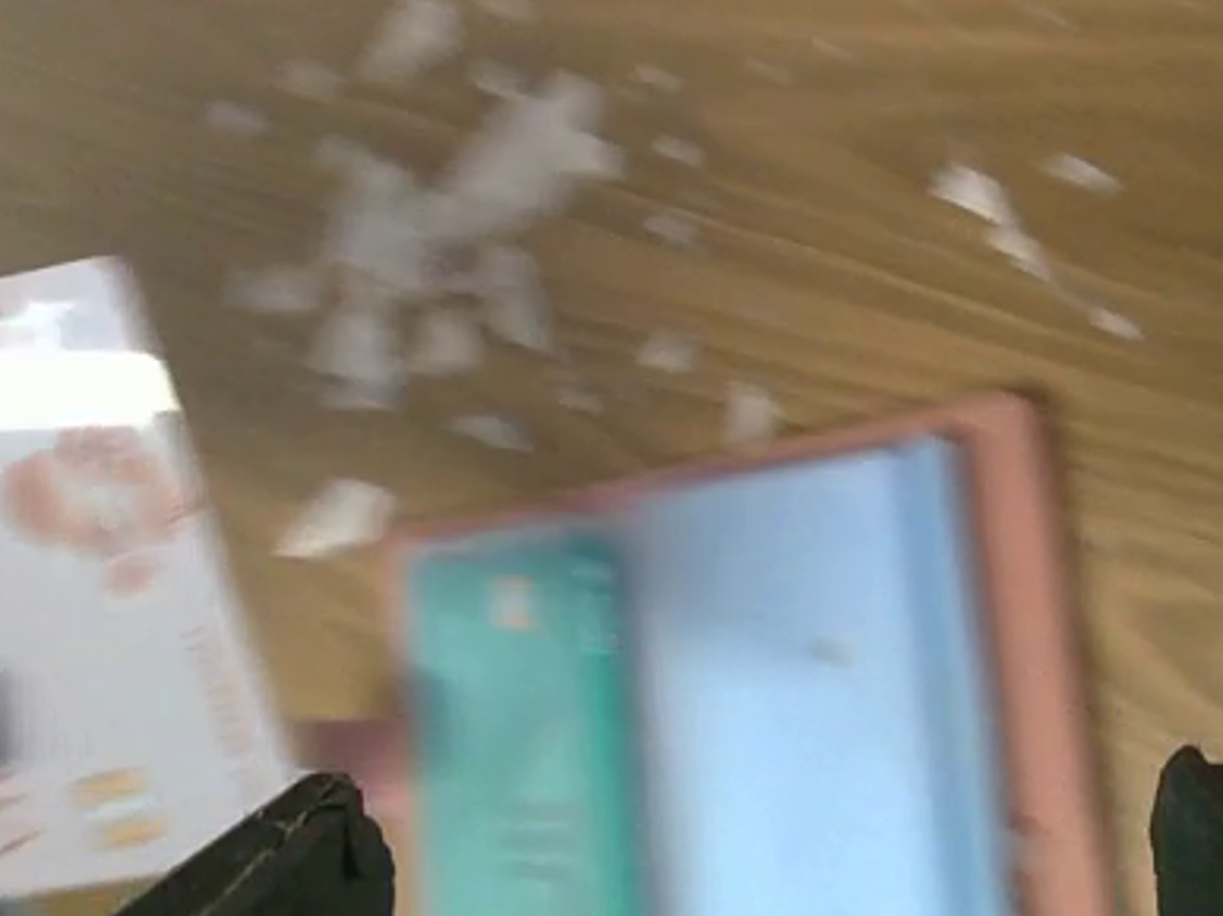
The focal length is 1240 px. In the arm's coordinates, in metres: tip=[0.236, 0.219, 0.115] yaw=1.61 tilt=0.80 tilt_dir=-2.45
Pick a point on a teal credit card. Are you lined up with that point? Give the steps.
Teal credit card: pixel (519, 671)
Spot straight below the gripper: (1157, 717)
Error right in the image ~ -0.125 m
Error up in the image ~ 0.004 m
Image right, in the arm's axes = (cos(yaw), sin(yaw)) = (cos(1.61), sin(1.61)) = (-0.039, 0.999)
Image up, in the arm's axes = (-sin(yaw), cos(yaw)) = (-0.999, -0.039)
Move = error right * image right + error up * image up = -0.125 * (-0.039, 0.999) + 0.004 * (-0.999, -0.039) = (0.001, -0.125) m
New position = tip + move = (0.236, 0.219) + (0.001, -0.125) = (0.237, 0.094) m
Distance to move = sqrt(0.001**2 + (-0.125)**2) = 0.125 m
Lined up (within 0.02 m)? 0.125 >= 0.02, so no
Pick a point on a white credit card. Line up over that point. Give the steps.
White credit card: pixel (36, 551)
Spot straight below the gripper: (1157, 717)
Error right in the image ~ -0.116 m
Error up in the image ~ 0.026 m
Image right, in the arm's axes = (cos(yaw), sin(yaw)) = (cos(1.61), sin(1.61)) = (-0.039, 0.999)
Image up, in the arm's axes = (-sin(yaw), cos(yaw)) = (-0.999, -0.039)
Move = error right * image right + error up * image up = -0.116 * (-0.039, 0.999) + 0.026 * (-0.999, -0.039) = (-0.021, -0.117) m
New position = tip + move = (0.236, 0.219) + (-0.021, -0.117) = (0.215, 0.102) m
Distance to move = sqrt((-0.021)**2 + (-0.117)**2) = 0.119 m
Lined up before the move (within 0.02 m)? 0.119 >= 0.02, so no
